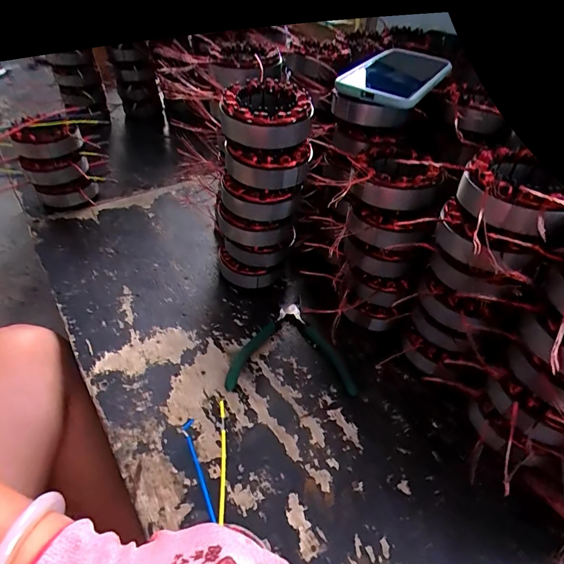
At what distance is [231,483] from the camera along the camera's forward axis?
1.029 feet

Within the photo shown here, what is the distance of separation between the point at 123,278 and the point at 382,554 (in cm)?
40.8

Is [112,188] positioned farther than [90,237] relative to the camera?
Yes

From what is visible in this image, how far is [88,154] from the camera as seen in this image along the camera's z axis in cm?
56.8

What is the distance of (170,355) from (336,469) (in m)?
0.203

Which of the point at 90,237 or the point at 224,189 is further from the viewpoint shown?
the point at 90,237

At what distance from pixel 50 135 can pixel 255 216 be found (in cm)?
37.2

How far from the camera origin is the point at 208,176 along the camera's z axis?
1.719 feet

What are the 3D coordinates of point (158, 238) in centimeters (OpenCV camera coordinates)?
(-18.0, -6.3, 53.9)

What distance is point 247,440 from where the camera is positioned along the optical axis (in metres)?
0.343

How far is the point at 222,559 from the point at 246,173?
0.306 metres

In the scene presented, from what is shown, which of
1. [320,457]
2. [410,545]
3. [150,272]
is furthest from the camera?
[150,272]

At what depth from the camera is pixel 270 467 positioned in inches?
12.81

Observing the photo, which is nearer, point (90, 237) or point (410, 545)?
point (410, 545)

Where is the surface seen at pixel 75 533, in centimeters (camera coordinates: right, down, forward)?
(-12.2, 14.8, 21.7)

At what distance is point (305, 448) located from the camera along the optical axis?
34.1 cm

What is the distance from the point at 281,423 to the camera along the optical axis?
356mm

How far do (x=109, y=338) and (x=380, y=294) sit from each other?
1.010 ft

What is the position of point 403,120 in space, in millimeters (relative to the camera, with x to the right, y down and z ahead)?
(133, -177, 404)

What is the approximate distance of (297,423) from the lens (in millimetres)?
358

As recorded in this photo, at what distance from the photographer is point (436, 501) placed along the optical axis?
314mm

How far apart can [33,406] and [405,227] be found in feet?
1.340

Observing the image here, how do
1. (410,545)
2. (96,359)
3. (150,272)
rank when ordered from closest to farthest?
(410,545) < (96,359) < (150,272)
